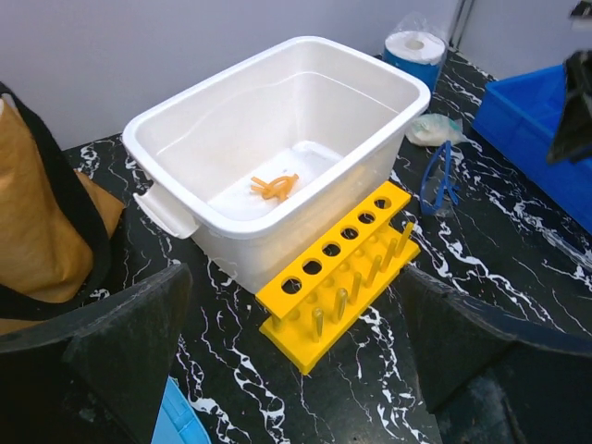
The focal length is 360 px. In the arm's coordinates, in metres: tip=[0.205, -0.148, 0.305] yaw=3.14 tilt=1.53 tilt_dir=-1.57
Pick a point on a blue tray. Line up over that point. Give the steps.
Blue tray: pixel (179, 425)
Going straight down, the gripper lands at: (298, 415)
Offset right in the image ≈ -0.123 m
Offset up in the image ≈ -0.013 m
Image right, in the arm's axes = (cos(yaw), sin(yaw)) = (cos(3.14), sin(3.14)) = (-1.000, 0.002)
Image up, in the arm's axes = (-sin(yaw), cos(yaw)) = (-0.002, -1.000)
Move = offset right × image right + offset up × image up = -0.123 × (-1.000, 0.002) + (-0.013) × (-0.002, -1.000) = (0.123, 0.013) m
Goal = tip + move = (0.205, -0.148) + (0.123, 0.013) = (0.328, -0.135) m
Distance to move = √(0.123² + 0.013²) = 0.124 m
Lined up before moving (within 0.02 m)? 0.124 ≥ 0.02, so no
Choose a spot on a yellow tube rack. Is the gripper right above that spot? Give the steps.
Yellow tube rack: pixel (336, 263)
Going straight down, the gripper lands at: (298, 415)
Offset right in the image ≈ 0.041 m
Offset up in the image ≈ 0.135 m
Image right, in the arm's axes = (cos(yaw), sin(yaw)) = (cos(3.14), sin(3.14)) = (-1.000, 0.002)
Image up, in the arm's axes = (-sin(yaw), cos(yaw)) = (-0.002, -1.000)
Move = offset right × image right + offset up × image up = 0.041 × (-1.000, 0.002) + 0.135 × (-0.002, -1.000) = (-0.041, -0.135) m
Goal = tip + move = (0.205, -0.148) + (-0.041, -0.135) = (0.164, -0.283) m
Distance to move = √((-0.041)² + (-0.135)²) = 0.141 m
Lined up (within 0.02 m)? 0.141 ≥ 0.02, so no
